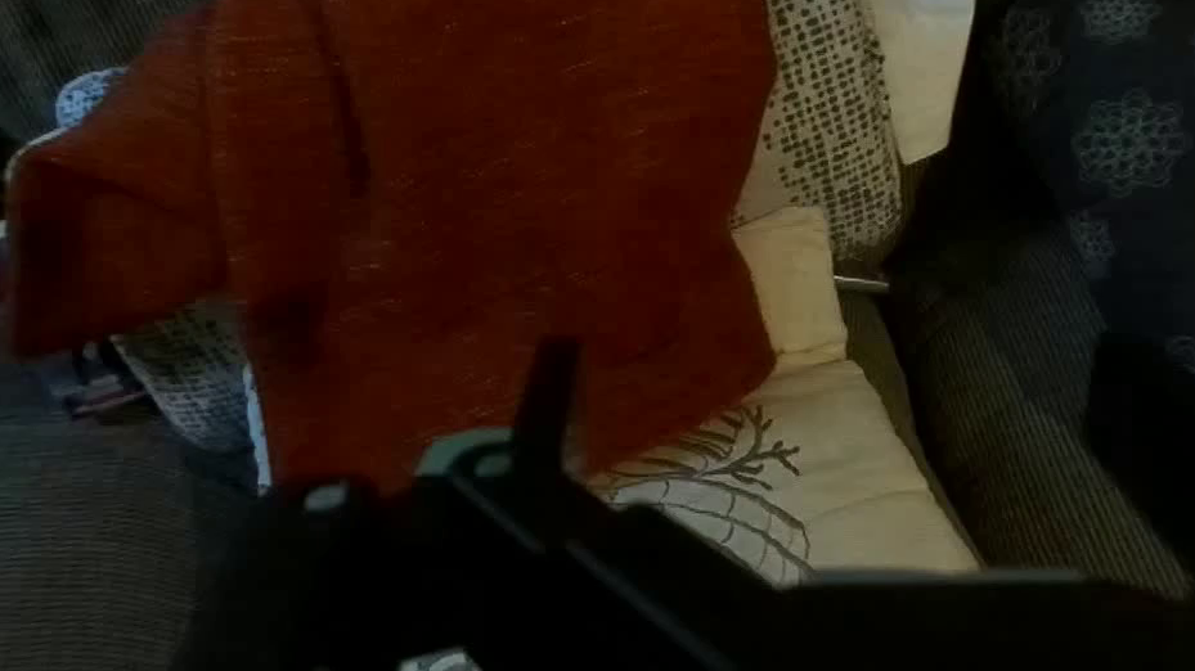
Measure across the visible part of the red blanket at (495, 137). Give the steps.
Physical size ~ 40.1 cm
Edges: (58, 137), (754, 137)
Size in the image = 754 - 58 = 696 px
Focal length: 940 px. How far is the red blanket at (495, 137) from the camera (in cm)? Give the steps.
Depth = focal length * physical size / size in the image = 940 * 40.1 / 696 = 54.2 cm
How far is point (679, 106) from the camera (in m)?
0.545
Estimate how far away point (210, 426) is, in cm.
67.6
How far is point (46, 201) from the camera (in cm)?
54.4
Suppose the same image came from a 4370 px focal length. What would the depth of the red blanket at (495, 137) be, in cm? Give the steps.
Depth = focal length * physical size / size in the image = 4370 * 40.1 / 696 = 251.8 cm
